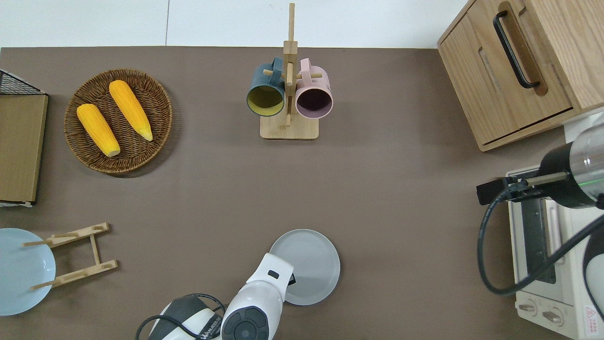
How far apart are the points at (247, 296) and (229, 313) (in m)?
0.038
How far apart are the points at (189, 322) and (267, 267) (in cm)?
16.6
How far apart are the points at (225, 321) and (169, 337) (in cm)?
9.8
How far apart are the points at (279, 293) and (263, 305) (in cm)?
11.3
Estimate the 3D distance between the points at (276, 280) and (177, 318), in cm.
18.5
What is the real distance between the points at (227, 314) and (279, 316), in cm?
8.8
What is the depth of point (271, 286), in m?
0.599
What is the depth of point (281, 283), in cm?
62.0
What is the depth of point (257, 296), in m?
0.520
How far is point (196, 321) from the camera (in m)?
0.522
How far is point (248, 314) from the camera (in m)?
0.481
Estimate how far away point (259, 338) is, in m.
0.473
